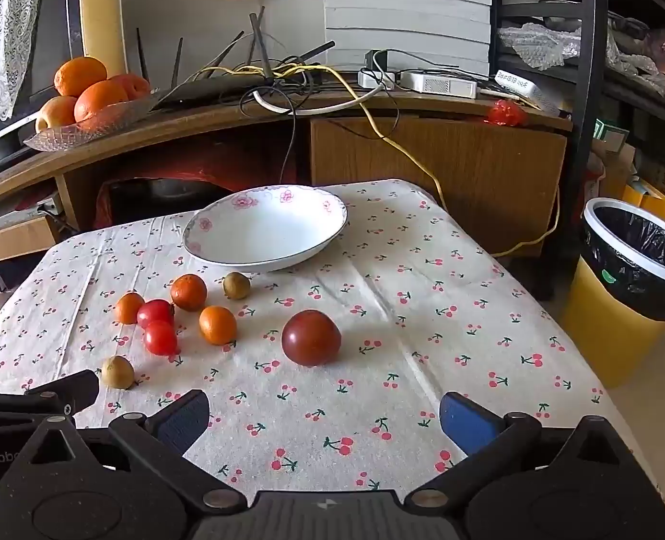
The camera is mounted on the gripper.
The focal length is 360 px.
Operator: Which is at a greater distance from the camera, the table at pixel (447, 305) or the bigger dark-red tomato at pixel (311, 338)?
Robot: The table, it's more distant.
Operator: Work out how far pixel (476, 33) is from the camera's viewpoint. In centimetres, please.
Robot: Depth: 66.1 centimetres.
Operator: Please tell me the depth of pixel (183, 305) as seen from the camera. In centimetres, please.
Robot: Looks like 30.2 centimetres.
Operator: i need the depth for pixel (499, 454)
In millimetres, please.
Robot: Looks like 62 millimetres.
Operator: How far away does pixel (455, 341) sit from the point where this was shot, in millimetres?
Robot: 267 millimetres or so.
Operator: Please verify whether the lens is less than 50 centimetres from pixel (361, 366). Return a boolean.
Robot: true
